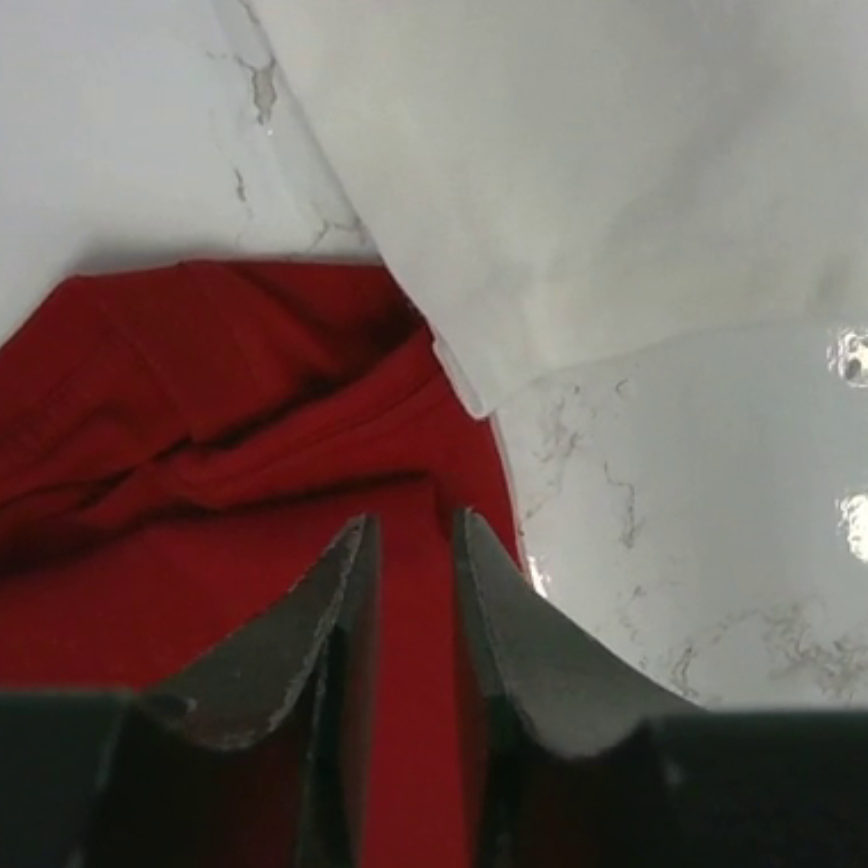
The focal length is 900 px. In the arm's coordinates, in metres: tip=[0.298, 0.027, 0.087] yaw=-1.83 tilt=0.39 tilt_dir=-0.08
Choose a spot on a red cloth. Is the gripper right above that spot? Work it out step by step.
Red cloth: at (136, 443)
Where the gripper would land: (431, 382)
Gap right in the image ~ -0.075 m
Gap up in the image ~ -0.026 m
Image right, in the arm's axes = (cos(yaw), sin(yaw)) = (cos(-1.83), sin(-1.83)) = (-0.256, -0.967)
Image up, in the arm's axes = (-sin(yaw), cos(yaw)) = (0.967, -0.256)
Move = gap right * image right + gap up * image up = -0.075 * (-0.256, -0.967) + (-0.026) * (0.967, -0.256) = (-0.006, 0.079) m
Target = tip + move = (0.298, 0.027) + (-0.006, 0.079) = (0.292, 0.106) m
Length of the move = sqrt((-0.006)**2 + 0.079**2) = 0.079 m
Lined up (within 0.02 m)? 0.079 >= 0.02, so no
